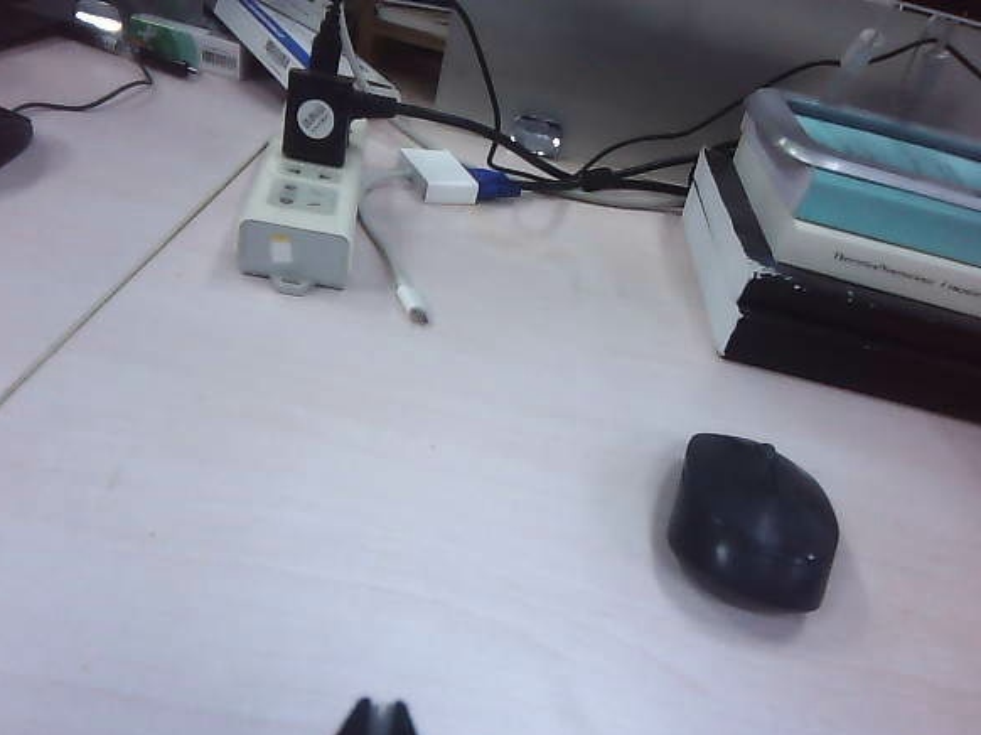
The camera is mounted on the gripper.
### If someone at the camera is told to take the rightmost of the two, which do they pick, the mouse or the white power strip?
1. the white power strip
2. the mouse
2. the mouse

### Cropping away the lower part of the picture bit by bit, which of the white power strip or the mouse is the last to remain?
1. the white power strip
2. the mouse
1. the white power strip

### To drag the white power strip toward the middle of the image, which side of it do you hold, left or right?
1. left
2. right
2. right

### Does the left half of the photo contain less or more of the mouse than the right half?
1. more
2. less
2. less

